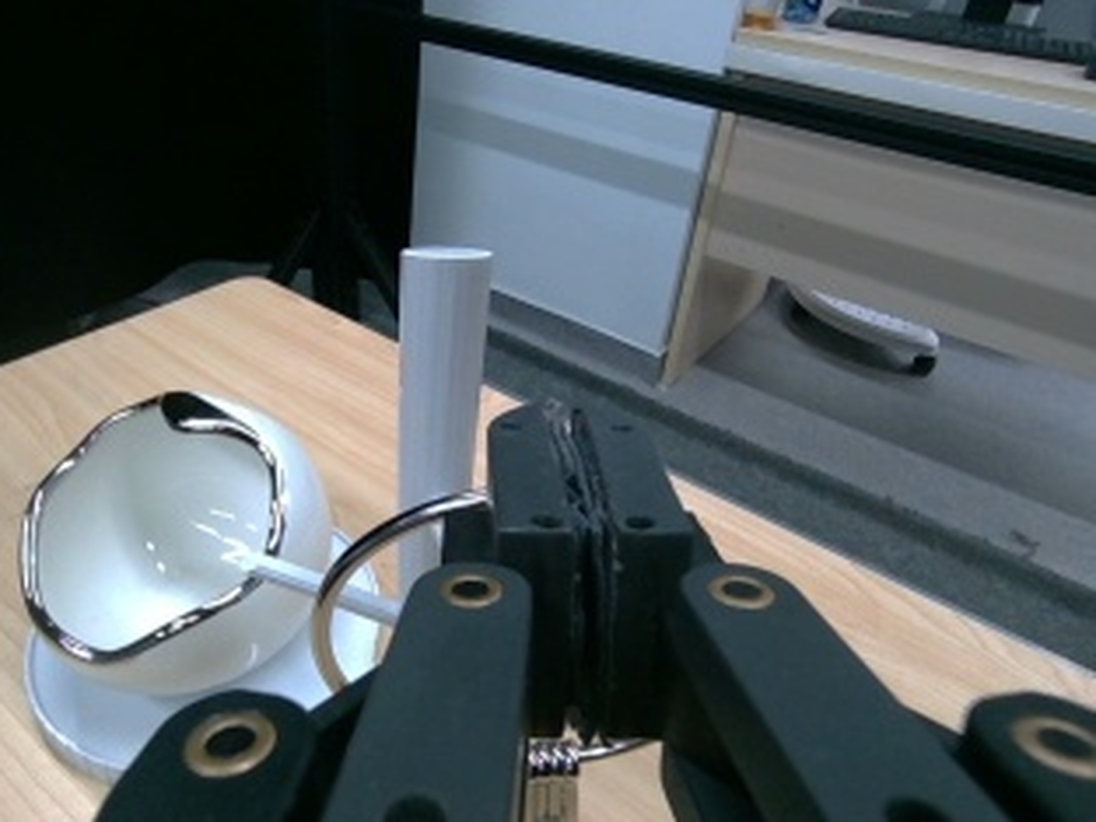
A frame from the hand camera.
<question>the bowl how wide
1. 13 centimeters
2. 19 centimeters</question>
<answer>1</answer>
